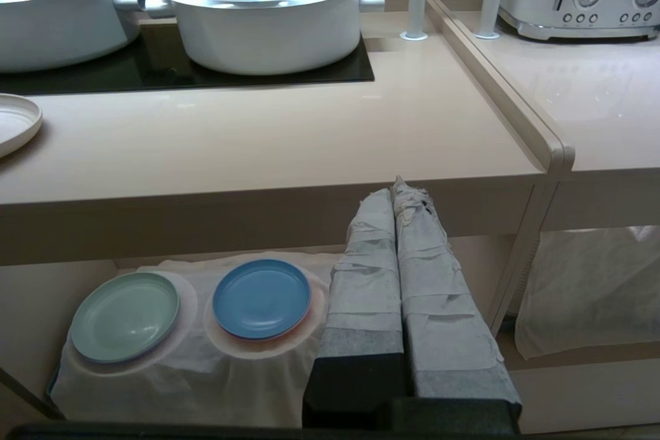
### Robot gripper fingers open to 100 mm: is the blue plate near (262,294) too wide to fit between them? Return JSON.
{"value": true}

### Toward which side of the frame must the mint-green plate near (125,316) be moved to get to the blue plate near (262,294)? Say left or right. Return JSON.
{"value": "right"}

### in this photo, which way does the mint-green plate near (125,316) have to slide to end up at the white cloth near (636,284): right or left? Return JSON.
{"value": "right"}

